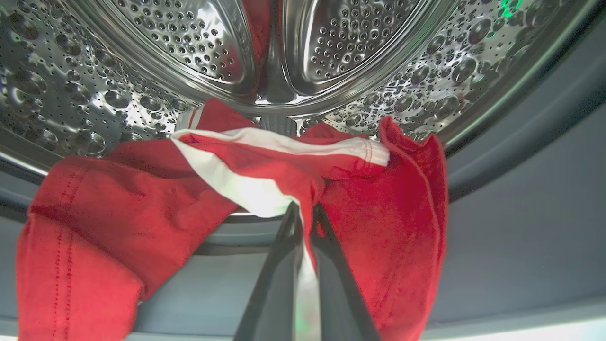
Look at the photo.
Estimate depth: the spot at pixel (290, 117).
approx. 37.6 centimetres

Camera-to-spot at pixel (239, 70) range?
approx. 36.7 centimetres

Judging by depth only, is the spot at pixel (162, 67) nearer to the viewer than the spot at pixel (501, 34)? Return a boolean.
false

